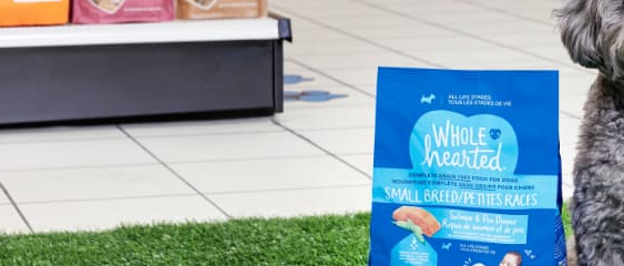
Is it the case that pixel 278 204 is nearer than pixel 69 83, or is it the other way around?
pixel 278 204

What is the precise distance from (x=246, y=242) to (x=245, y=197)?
56 centimetres

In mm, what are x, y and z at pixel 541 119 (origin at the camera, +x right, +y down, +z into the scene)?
(419, -26, 2670)

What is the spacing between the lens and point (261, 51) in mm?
5322

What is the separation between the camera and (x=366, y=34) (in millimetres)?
7493

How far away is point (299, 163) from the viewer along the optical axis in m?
4.70

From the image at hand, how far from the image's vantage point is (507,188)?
2.68 metres

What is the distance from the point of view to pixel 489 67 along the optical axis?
6232mm

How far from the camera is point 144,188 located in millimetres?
4371

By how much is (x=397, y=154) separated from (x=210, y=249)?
105cm

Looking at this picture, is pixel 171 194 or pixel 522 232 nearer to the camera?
pixel 522 232

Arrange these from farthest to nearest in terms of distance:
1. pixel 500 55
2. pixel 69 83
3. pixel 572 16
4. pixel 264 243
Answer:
pixel 500 55, pixel 69 83, pixel 264 243, pixel 572 16

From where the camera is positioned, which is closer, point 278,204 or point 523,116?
point 523,116

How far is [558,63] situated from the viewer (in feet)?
21.2

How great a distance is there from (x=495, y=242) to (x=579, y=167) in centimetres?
22

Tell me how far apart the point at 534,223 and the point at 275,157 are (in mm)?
2171

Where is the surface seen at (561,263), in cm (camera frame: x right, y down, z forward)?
(47, 24, 272)

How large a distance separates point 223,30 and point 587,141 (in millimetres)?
2671

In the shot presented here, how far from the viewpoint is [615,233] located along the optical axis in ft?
8.82

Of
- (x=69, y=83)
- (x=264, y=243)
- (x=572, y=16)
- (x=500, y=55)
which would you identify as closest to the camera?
(x=572, y=16)

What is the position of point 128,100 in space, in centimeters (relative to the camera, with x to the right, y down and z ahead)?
(-65, -11, 524)

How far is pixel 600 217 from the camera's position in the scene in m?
2.69

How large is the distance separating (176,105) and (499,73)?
2.75 metres
